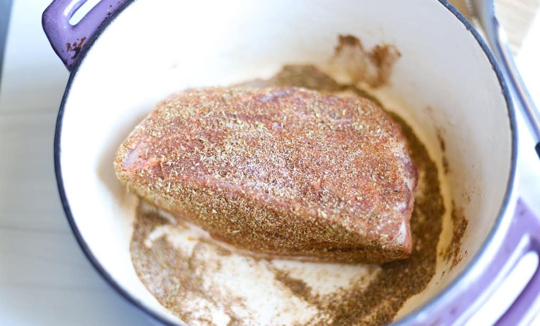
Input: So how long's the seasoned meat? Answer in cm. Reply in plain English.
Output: 17.0 centimetres end to end.
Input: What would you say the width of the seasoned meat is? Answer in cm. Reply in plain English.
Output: Roughly 9.8 centimetres.
